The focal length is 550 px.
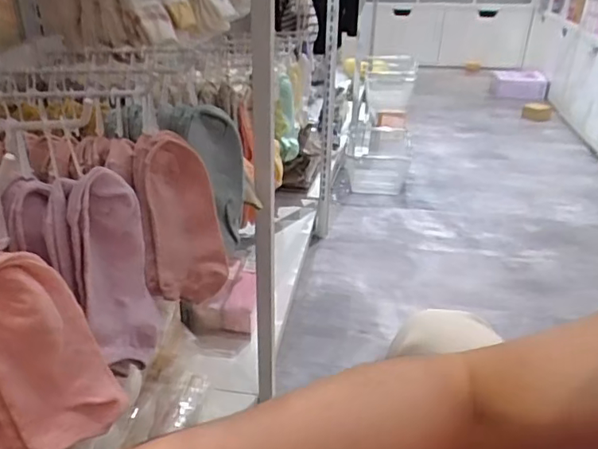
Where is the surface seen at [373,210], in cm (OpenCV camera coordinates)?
(25.5, -4.6, 193.2)

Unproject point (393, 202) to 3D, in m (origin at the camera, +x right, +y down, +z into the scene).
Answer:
(0.334, -0.075, 2.003)

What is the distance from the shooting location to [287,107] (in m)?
1.212

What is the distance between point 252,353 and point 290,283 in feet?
0.878

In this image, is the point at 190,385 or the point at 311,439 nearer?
the point at 311,439

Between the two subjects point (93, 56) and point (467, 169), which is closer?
point (93, 56)

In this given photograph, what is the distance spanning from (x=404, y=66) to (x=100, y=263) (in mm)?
2436

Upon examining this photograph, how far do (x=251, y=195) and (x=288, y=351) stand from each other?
2.000ft

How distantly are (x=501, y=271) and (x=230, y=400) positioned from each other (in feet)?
3.066

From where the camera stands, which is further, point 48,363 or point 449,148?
point 449,148

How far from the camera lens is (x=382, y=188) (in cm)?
211.3

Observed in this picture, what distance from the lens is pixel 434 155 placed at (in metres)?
2.410

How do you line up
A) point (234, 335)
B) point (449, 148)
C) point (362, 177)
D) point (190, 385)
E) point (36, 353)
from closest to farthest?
point (36, 353)
point (190, 385)
point (234, 335)
point (362, 177)
point (449, 148)

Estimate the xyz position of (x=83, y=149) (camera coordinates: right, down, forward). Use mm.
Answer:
(-200, -69, 508)

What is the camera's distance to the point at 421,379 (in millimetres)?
298

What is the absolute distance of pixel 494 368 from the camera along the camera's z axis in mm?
298

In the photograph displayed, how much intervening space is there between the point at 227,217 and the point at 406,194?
152.7 cm

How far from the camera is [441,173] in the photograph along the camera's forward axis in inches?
89.66

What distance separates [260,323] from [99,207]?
69.9cm

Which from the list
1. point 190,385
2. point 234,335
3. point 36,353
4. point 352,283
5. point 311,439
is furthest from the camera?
point 352,283

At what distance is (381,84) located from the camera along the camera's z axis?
2.631 m

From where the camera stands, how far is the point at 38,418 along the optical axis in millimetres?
355

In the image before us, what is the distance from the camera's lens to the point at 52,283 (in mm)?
346
